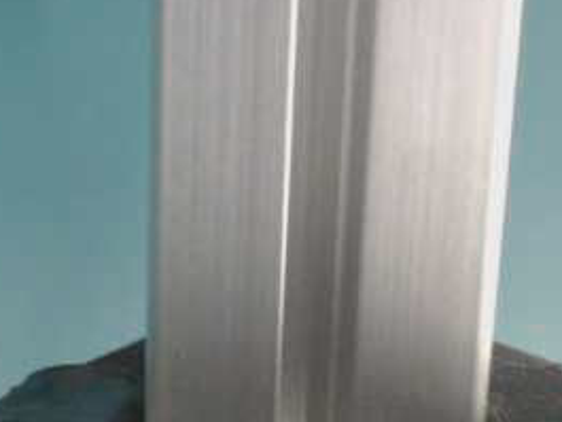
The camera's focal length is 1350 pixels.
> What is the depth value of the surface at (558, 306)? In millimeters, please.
368 millimeters
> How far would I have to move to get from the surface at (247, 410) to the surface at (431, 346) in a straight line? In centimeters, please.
1.6 centimeters
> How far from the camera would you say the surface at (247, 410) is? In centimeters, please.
11.0 centimeters
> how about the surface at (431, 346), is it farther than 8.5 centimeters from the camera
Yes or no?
yes
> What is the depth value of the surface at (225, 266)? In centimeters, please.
10.8 centimeters
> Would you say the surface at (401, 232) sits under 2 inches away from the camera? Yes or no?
no
